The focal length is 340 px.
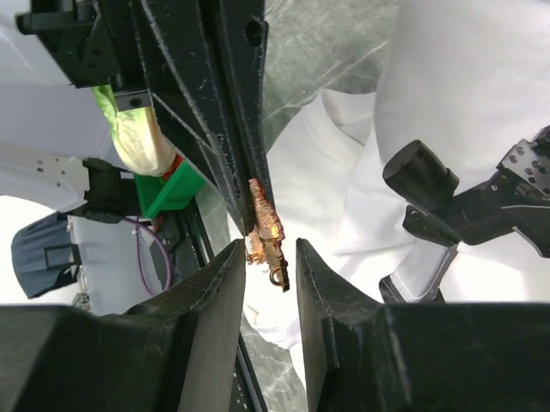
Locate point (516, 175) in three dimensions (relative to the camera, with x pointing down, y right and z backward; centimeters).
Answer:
(-1.5, 12.0, -17.0)

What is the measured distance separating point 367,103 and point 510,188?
0.523 feet

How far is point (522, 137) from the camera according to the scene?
16.1cm

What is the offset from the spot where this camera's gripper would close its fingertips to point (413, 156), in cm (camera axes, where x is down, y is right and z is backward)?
(-4.7, 8.6, -5.6)

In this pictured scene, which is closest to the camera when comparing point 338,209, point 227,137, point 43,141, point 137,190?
point 227,137

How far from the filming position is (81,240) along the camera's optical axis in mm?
921

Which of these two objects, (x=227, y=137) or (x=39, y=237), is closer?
(x=227, y=137)

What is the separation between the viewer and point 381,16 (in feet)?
1.00

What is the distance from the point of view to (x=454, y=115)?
176mm

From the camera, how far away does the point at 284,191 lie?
37.4cm

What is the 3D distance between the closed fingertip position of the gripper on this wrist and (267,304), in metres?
0.23

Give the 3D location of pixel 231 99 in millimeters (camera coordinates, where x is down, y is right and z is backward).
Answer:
(-42, -20, -136)

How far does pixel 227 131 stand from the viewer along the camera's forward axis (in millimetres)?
135

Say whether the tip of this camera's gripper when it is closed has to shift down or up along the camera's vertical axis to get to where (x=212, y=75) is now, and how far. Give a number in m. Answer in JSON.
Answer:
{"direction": "up", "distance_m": 0.068}

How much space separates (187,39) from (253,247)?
0.09m

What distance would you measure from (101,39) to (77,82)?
0.05 m

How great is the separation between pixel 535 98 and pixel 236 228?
32.5cm

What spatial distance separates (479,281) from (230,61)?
206mm

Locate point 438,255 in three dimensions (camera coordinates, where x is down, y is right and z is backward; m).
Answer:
(0.039, 0.119, -0.256)

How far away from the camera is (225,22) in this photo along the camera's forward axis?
0.410 ft

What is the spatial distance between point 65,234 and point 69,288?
367 millimetres

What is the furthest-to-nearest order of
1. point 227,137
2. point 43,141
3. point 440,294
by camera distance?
point 43,141
point 440,294
point 227,137

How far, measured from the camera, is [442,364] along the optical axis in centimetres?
3.0

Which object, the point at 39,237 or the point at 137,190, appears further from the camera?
the point at 39,237

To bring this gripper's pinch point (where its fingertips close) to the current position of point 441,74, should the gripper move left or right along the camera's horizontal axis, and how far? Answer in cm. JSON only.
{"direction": "right", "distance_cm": 8.5}

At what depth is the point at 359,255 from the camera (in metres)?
0.30

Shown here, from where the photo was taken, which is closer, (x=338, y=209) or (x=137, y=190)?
(x=338, y=209)
